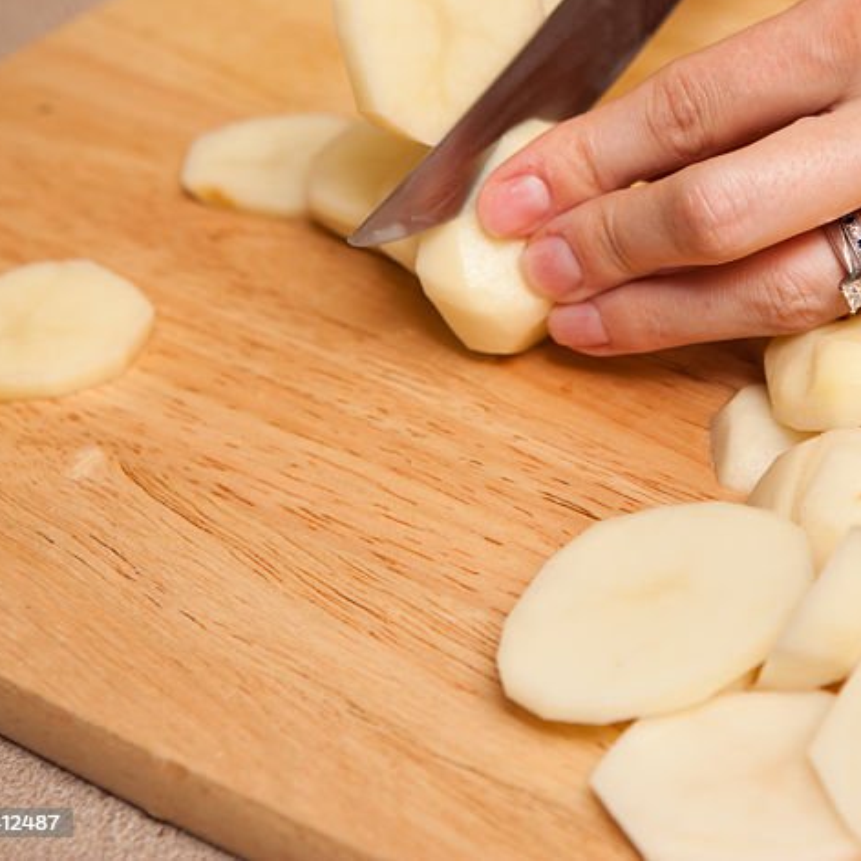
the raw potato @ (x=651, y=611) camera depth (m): 0.548
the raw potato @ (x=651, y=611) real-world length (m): 0.063
